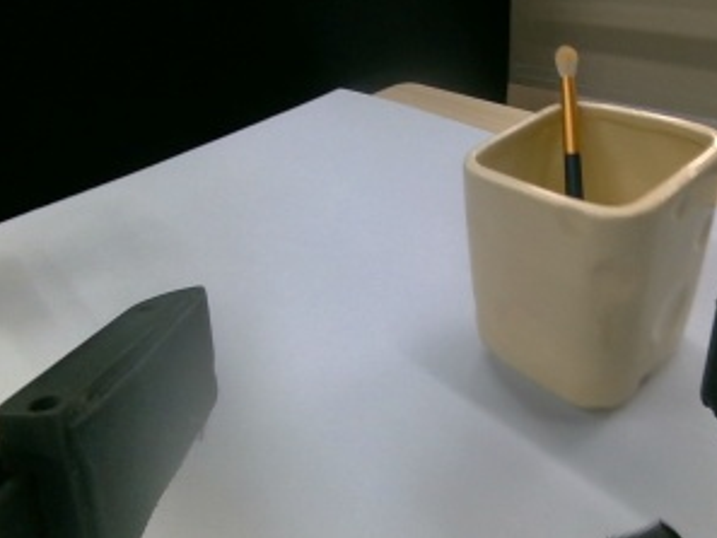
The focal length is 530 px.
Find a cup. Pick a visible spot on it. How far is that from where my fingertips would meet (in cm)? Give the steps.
Where the fingertips would meet: pixel (450, 302), depth ~ 11.2 cm
Cup: pixel (592, 266), depth ~ 18.5 cm
Ahead = object depth - fingertip depth = 18.5 - 11.2 = 7.3 cm
Right of the fingertips ~ 5.6 cm
Down from the fingertips ~ -0.8 cm
Distance = sqrt(ahead**2 + right**2 + down**2) = sqrt(7.3**2 + 5.6**2 + (-0.8)**2) = 9.2 cm
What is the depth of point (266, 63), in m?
0.96
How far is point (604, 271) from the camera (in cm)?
18.6
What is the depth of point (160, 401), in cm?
7.4
